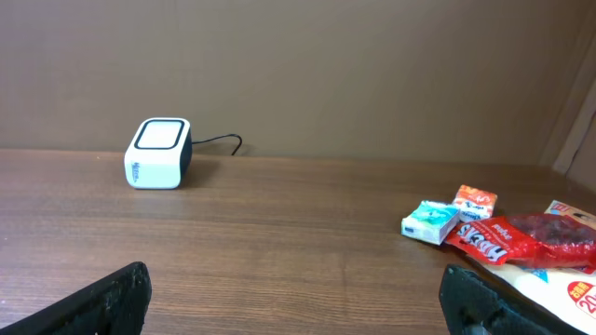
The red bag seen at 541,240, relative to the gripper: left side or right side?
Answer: right
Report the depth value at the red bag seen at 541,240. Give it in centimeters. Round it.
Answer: 32 centimetres
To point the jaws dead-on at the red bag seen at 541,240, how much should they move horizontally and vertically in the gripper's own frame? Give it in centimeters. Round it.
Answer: right: 26 centimetres, down: 13 centimetres
